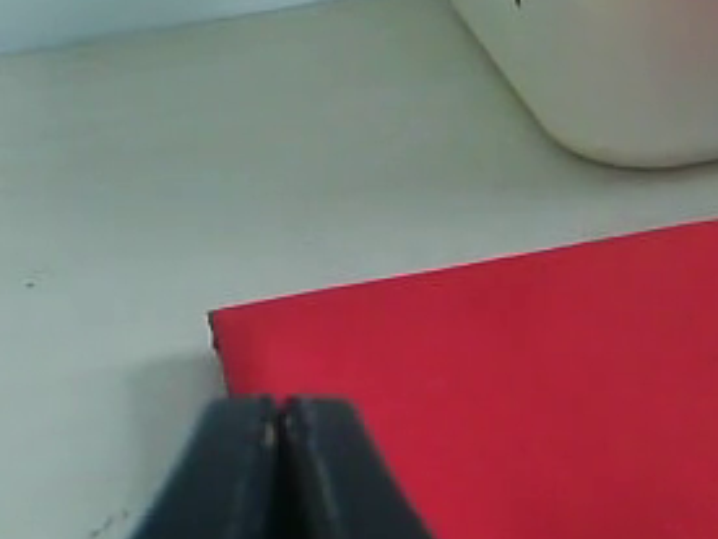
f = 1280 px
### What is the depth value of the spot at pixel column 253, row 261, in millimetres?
492 millimetres

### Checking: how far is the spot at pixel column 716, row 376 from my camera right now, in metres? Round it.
0.41 metres

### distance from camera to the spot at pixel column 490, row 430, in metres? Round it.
0.39 metres

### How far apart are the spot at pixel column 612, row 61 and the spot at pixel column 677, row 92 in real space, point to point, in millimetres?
28 millimetres

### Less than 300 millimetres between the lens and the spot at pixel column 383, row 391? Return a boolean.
False

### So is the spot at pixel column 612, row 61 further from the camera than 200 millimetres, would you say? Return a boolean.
True

